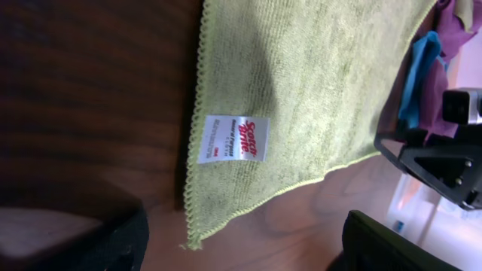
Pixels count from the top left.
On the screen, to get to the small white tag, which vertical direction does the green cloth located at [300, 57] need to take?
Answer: down
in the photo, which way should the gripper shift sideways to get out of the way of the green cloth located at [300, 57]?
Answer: left
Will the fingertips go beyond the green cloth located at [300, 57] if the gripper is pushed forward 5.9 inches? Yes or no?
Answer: yes
